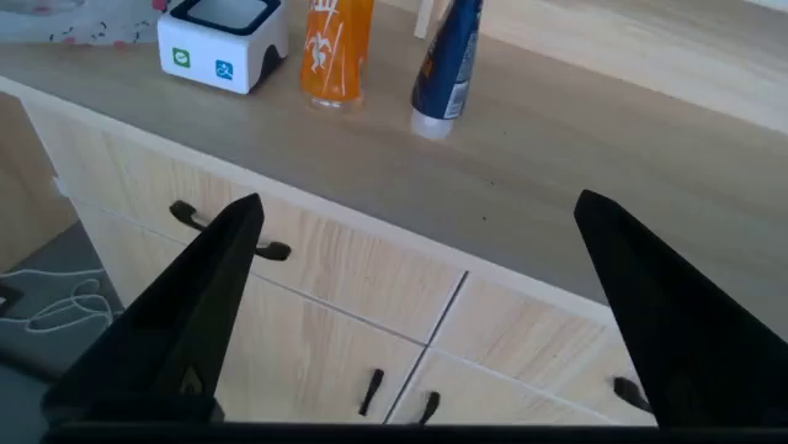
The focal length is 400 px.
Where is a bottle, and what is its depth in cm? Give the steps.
Position in the image: (340, 53)
Edges: (305, 49), (366, 56)
Apparent span = sqrt((366 - 305)^2 + (56 - 49)^2) = 61 px
Real span ≈ 6.0 cm
Depth = focal length * real span / apparent span = 400 * 6.0 / 61 = 39.3 cm
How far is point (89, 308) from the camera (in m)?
1.178
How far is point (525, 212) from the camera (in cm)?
38.4
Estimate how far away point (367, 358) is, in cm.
51.6
